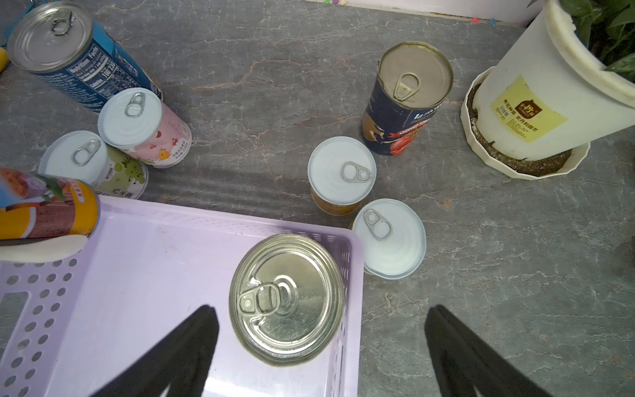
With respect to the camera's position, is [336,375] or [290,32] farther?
[290,32]

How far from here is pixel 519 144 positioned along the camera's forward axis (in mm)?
275

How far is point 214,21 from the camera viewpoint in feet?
1.222

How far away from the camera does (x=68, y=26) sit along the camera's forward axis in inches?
9.05

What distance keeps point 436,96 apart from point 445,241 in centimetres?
16.6

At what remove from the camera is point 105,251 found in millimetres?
278

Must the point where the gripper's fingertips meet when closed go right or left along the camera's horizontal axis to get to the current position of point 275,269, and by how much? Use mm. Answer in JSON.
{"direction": "left", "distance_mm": 34}

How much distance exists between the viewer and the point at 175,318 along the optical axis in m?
0.261

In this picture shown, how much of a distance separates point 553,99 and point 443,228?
6.34 inches

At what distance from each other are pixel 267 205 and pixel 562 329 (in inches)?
14.80

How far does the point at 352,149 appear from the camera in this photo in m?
0.249

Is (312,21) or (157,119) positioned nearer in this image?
(157,119)

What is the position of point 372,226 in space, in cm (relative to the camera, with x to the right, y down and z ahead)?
(5.5, 3.2, 22.7)

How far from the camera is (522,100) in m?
0.242

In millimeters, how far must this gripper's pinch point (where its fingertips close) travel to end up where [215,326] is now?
46

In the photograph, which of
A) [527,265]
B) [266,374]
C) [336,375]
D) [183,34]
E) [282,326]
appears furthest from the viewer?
[183,34]

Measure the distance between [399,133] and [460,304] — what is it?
0.664 ft

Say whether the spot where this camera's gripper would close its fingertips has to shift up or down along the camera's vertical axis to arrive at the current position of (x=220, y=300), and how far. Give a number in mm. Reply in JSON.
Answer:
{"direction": "down", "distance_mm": 68}

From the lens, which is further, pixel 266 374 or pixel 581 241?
pixel 581 241

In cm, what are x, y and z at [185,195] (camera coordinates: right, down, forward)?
(-17.9, 0.2, 29.8)

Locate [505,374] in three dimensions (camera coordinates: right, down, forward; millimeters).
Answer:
(51, 46, 61)

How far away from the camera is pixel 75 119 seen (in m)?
0.326

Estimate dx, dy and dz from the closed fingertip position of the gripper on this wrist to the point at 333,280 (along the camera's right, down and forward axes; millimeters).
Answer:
(10, 9, 71)

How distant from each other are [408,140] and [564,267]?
24.3 centimetres

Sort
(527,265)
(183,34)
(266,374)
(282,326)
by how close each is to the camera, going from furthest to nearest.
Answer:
(183,34) > (527,265) > (266,374) > (282,326)

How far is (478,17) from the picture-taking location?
0.365 m

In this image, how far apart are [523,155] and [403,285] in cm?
22.2
